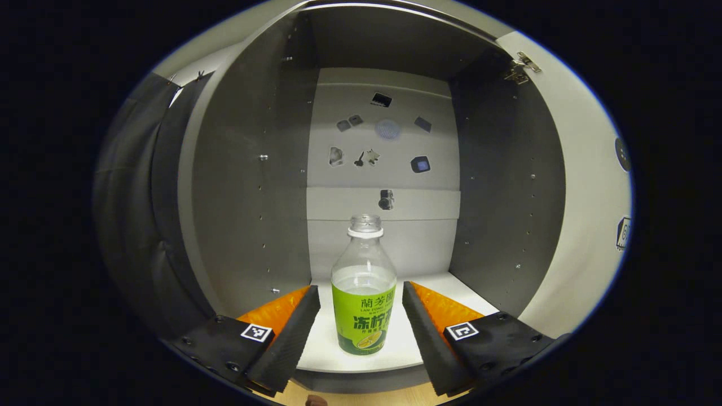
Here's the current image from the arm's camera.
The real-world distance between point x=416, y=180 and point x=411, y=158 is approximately 6 cm.
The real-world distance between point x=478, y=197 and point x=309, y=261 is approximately 40 cm.
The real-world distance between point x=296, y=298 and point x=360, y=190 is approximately 27 cm.
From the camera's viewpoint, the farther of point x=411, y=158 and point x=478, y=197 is point x=411, y=158.
